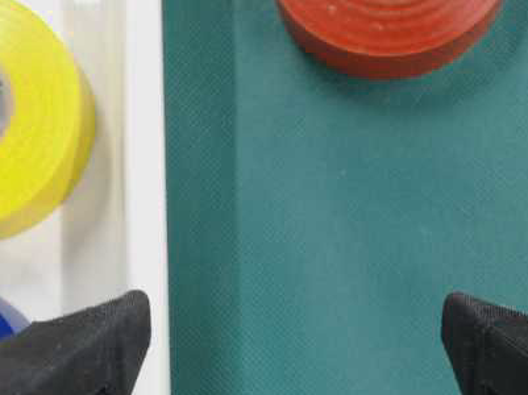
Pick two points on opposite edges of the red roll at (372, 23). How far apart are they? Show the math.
Real span ≈ 5.8 cm
Edges: (289, 23), (489, 23)
Span in pixels = 489 − 289 = 200 px
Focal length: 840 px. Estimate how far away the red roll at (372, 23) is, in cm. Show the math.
Distance = focal length × real span ÷ span in pixels = 840 × 5.8 ÷ 200 = 24.4 cm
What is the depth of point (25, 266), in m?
0.26
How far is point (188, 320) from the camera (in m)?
0.25
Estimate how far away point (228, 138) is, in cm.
25.8
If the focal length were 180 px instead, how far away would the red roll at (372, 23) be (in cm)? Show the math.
Distance = focal length × real span ÷ span in pixels = 180 × 5.8 ÷ 200 = 5.2 cm
